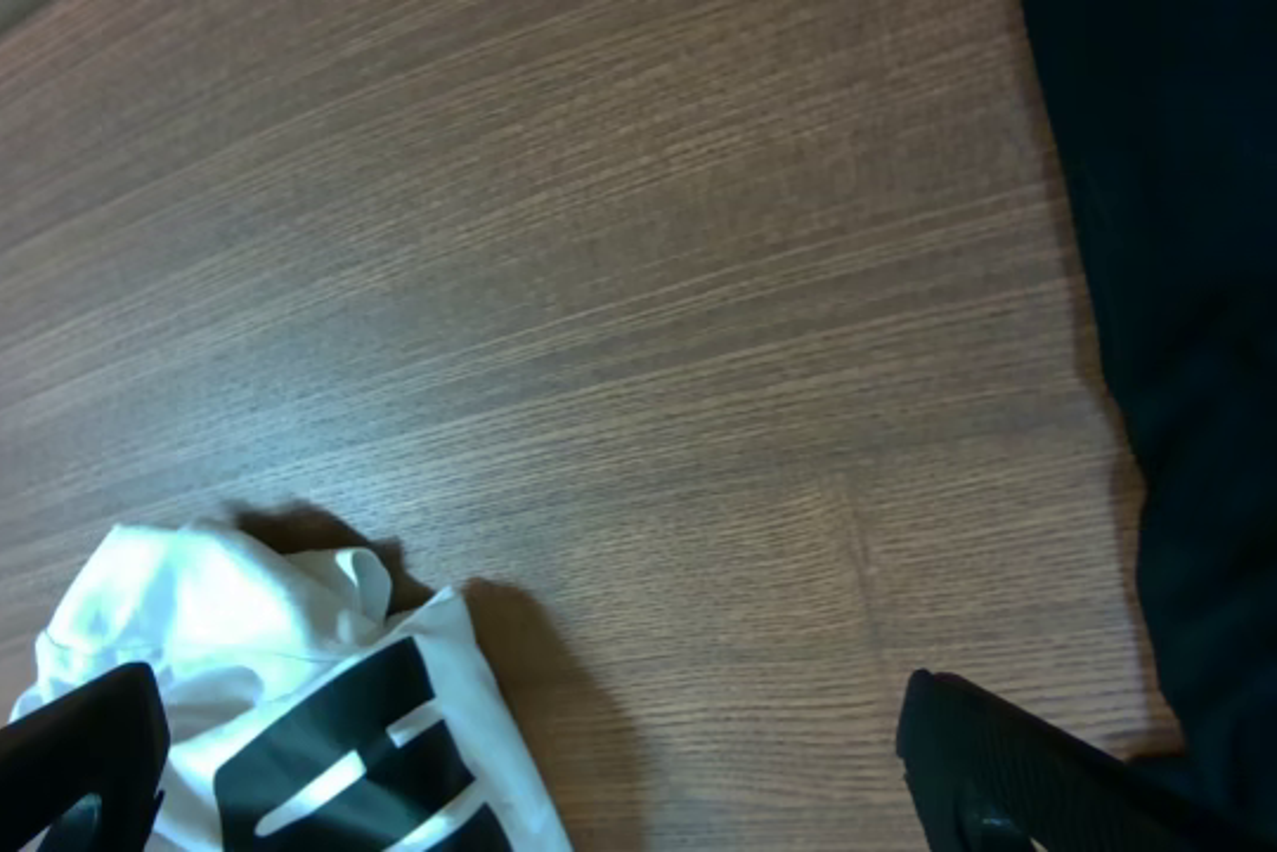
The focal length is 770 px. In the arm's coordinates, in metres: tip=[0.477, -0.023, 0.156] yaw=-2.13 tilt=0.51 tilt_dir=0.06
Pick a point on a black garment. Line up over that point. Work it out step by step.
Black garment: at (1174, 79)
Where the gripper would land: (707, 522)
Offset right in the picture ≈ 0.123 m
Offset up in the picture ≈ 0.125 m
Picture right, in the arm's axes = (cos(yaw), sin(yaw)) = (cos(-2.13), sin(-2.13)) = (-0.531, -0.848)
Picture up, in the arm's axes = (-sin(yaw), cos(yaw)) = (0.848, -0.531)
Move = offset right · picture right + offset up · picture up = 0.123 · (-0.531, -0.848) + 0.125 · (0.848, -0.531) = (0.041, -0.171) m
Goal = tip + move = (0.477, -0.023) + (0.041, -0.171) = (0.518, -0.194) m
Distance to move = √(0.041² + (-0.171)²) = 0.176 m
Lined up already (within 0.02 m)? 0.176 ≥ 0.02, so no
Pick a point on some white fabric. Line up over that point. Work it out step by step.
White fabric: at (249, 623)
Where the gripper would land: (707, 522)
Offset right in the picture ≈ -0.159 m
Offset up in the picture ≈ -0.040 m
Picture right, in the arm's axes = (cos(yaw), sin(yaw)) = (cos(-2.13), sin(-2.13)) = (-0.531, -0.848)
Picture up, in the arm's axes = (-sin(yaw), cos(yaw)) = (0.848, -0.531)
Move = offset right · picture right + offset up · picture up = -0.159 · (-0.531, -0.848) + (-0.040) · (0.848, -0.531) = (0.051, 0.156) m
Goal = tip + move = (0.477, -0.023) + (0.051, 0.156) = (0.528, 0.133) m
Distance to move = √(0.051² + 0.156²) = 0.164 m
Lined up already (within 0.02 m)? 0.164 ≥ 0.02, so no
